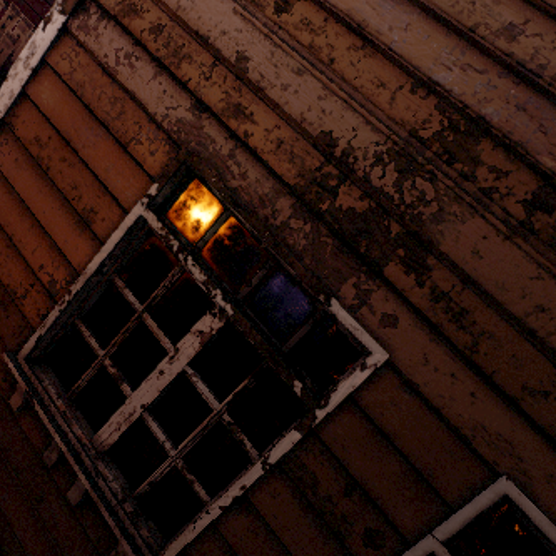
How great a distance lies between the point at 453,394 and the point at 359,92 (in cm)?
132

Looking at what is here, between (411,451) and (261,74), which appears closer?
(411,451)

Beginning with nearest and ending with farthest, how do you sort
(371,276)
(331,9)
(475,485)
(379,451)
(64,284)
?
(475,485)
(379,451)
(371,276)
(331,9)
(64,284)

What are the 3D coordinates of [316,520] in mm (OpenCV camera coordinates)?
(161, 1015, 2118)

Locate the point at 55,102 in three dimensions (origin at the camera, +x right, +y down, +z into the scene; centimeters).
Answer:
(-126, -96, 312)

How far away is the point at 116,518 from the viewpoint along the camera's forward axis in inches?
93.8

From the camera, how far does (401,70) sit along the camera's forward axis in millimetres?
2390

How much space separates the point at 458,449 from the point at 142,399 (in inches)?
58.4

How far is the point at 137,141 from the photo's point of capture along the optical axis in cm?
284

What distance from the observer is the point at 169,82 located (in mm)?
2844

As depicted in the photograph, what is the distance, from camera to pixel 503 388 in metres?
1.97

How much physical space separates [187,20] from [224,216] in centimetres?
100

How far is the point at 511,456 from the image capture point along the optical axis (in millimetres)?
1911

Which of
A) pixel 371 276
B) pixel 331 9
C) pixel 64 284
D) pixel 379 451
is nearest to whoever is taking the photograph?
pixel 379 451

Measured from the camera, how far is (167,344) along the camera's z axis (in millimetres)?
2602

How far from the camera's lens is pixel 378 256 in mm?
2245

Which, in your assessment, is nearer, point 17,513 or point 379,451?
point 379,451

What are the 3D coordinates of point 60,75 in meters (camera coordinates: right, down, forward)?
(-1.22, -1.10, 3.13)

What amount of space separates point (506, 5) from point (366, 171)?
763 millimetres

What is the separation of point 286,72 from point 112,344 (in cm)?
154

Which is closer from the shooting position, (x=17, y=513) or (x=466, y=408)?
(x=466, y=408)

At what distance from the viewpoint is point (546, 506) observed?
1832 mm

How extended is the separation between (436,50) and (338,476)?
175 cm
